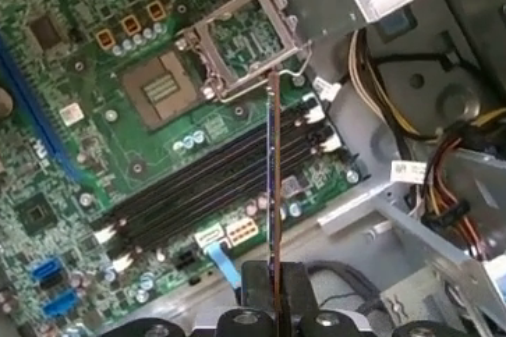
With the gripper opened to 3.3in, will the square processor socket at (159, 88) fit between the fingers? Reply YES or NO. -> YES
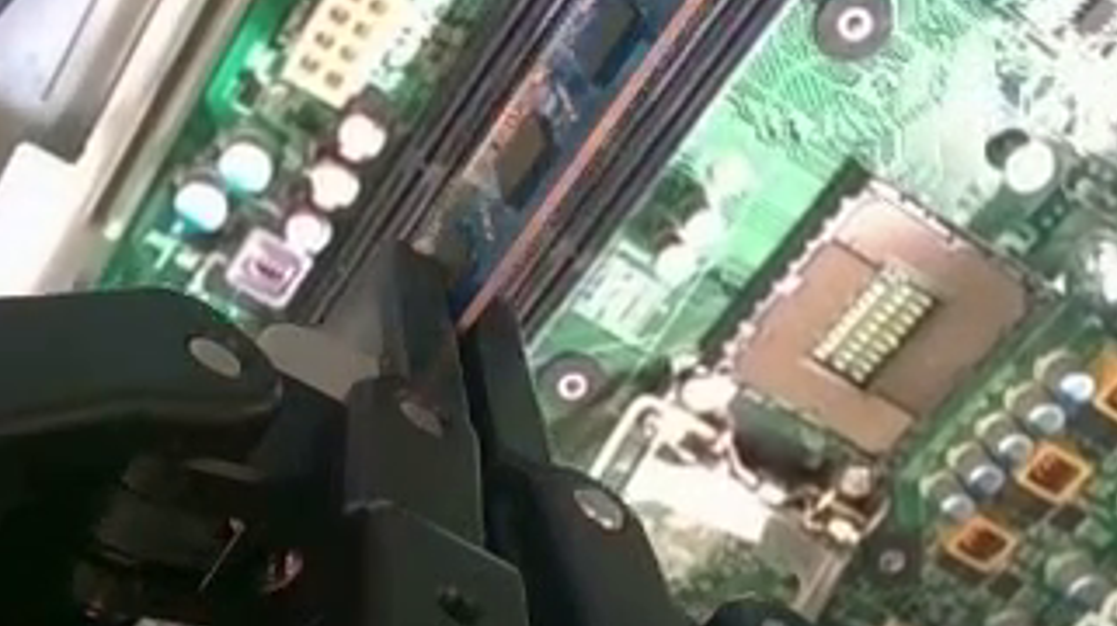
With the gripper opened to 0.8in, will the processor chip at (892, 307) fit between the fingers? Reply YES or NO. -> NO
